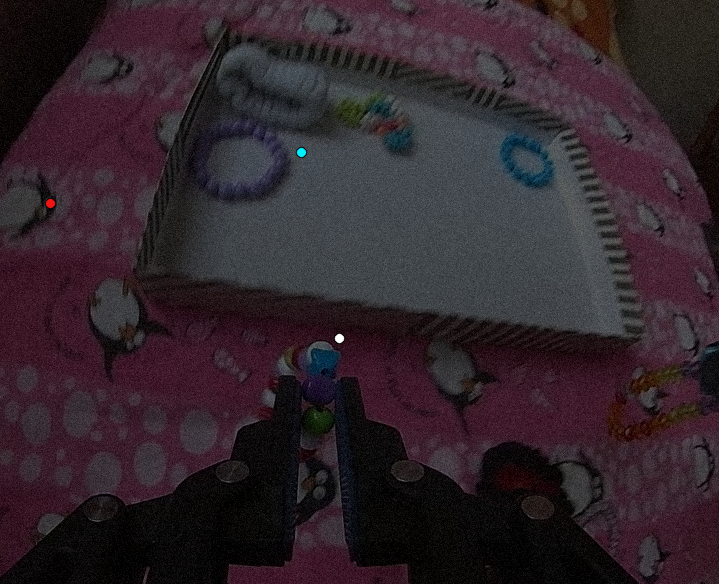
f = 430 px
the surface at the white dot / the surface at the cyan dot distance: 13.7cm
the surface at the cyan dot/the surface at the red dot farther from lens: the surface at the cyan dot
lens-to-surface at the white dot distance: 23.4cm
